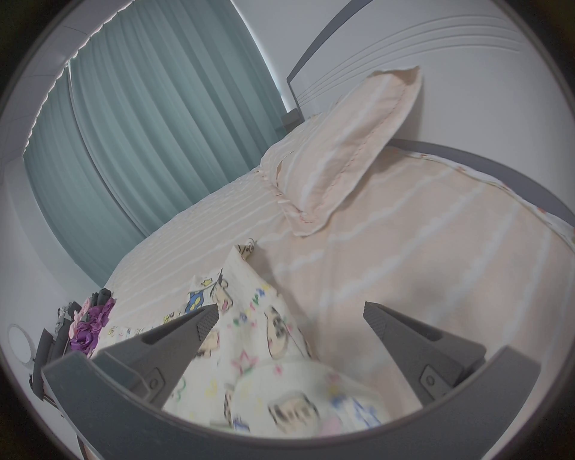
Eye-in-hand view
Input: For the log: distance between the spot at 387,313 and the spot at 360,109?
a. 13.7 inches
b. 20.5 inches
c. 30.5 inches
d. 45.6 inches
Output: a
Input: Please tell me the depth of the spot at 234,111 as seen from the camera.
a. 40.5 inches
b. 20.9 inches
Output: a
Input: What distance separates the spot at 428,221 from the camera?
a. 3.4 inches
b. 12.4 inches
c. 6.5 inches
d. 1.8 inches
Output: c
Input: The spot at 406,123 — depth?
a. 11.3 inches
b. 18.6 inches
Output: a
